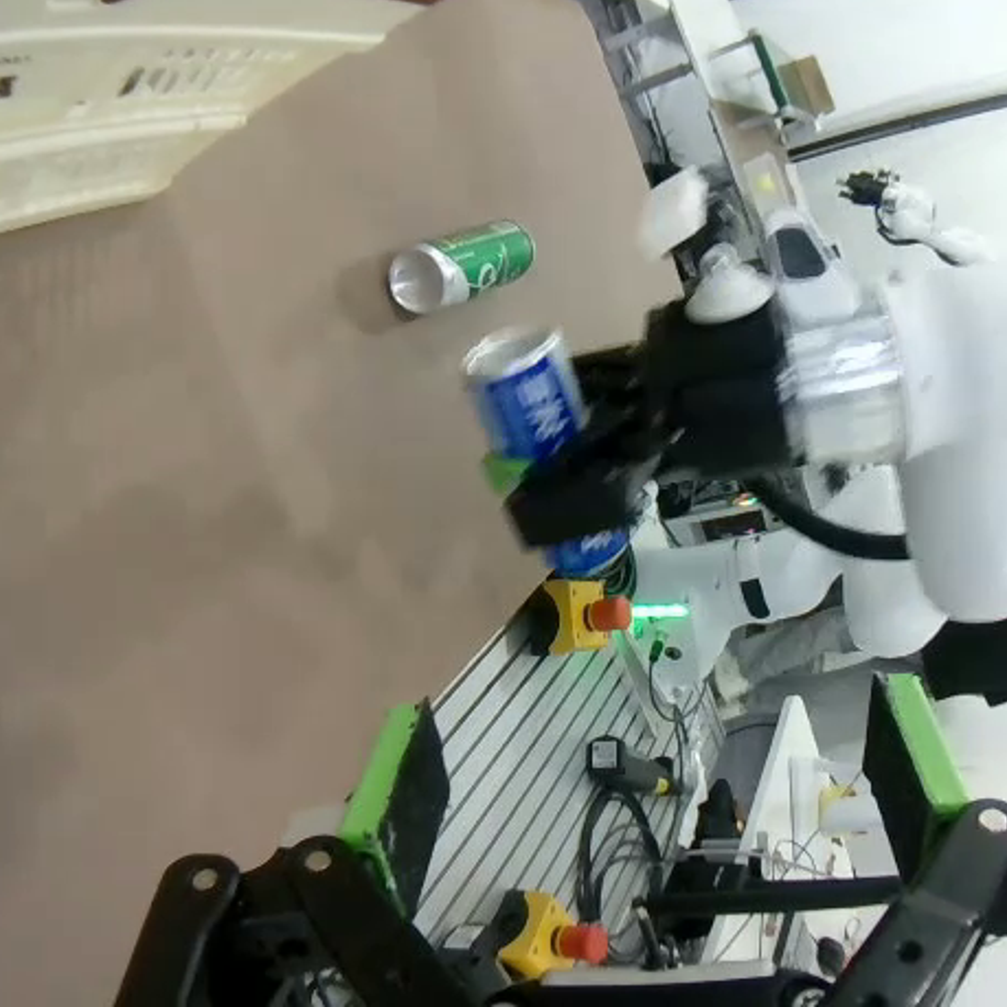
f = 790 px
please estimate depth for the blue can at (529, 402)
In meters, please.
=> Around 0.381 meters.
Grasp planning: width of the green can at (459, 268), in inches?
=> Best guess: 1.9 inches.
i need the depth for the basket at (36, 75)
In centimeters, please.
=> I'd say 17.2 centimeters.
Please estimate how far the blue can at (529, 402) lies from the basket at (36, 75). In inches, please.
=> My estimate is 10.4 inches.
